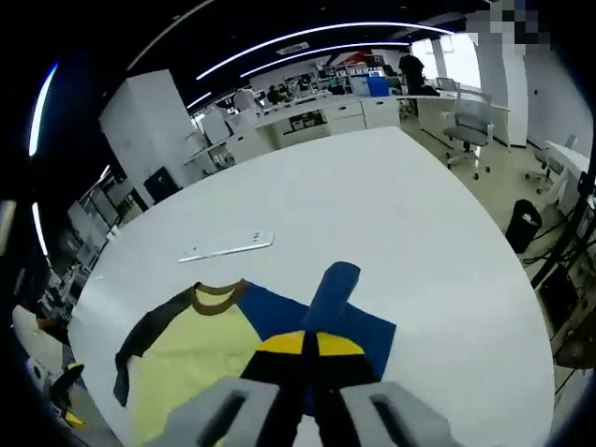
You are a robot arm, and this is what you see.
Find the depth of the blue sleeve near (334, 285). [cm] Answer in JSON.
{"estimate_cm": 13.1}
Less than 200 cm from the camera: is that where the point at (220, 150) is? Answer in JSON.
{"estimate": false}
Find out if the thin pale strip near (228, 247) is farther than 97 cm from the camera
Answer in JSON.
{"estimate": false}
Camera-to-point at (182, 279) range? [cm] Answer in JSON.
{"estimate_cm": 40.6}
camera distance: the point at (215, 275) less than the point at (298, 121)? Answer in JSON.
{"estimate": true}
